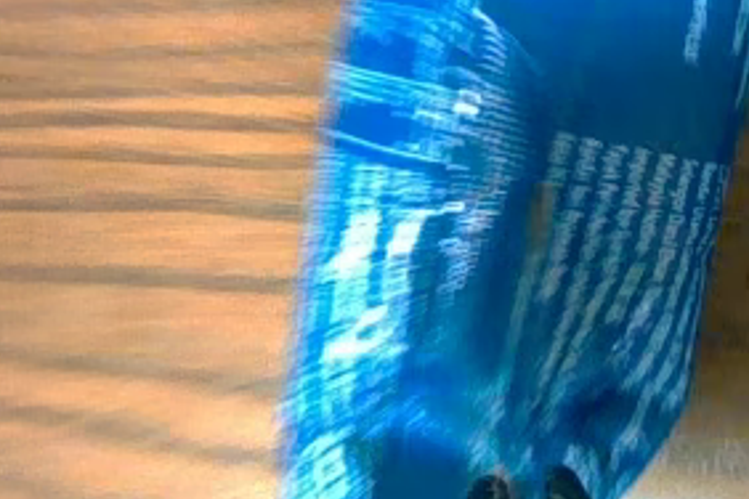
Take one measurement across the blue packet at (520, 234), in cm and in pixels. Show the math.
Real size ≈ 6.0 cm
Edges: (314, 207), (706, 260)
Size in pixels = sqrt((706 - 314)^2 + (260 - 207)^2) = 396 px
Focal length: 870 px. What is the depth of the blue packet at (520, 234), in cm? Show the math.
Distance from the camera = focal length * real size / size in pixels = 870 * 6.0 / 396 = 13.2 cm
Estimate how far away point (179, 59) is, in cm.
14.1
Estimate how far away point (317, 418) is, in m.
0.135
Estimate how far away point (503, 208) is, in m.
0.127
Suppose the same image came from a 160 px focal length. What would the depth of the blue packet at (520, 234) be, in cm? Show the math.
Distance from the camera = focal length * real size / size in pixels = 160 * 6.0 / 396 = 2.4 cm
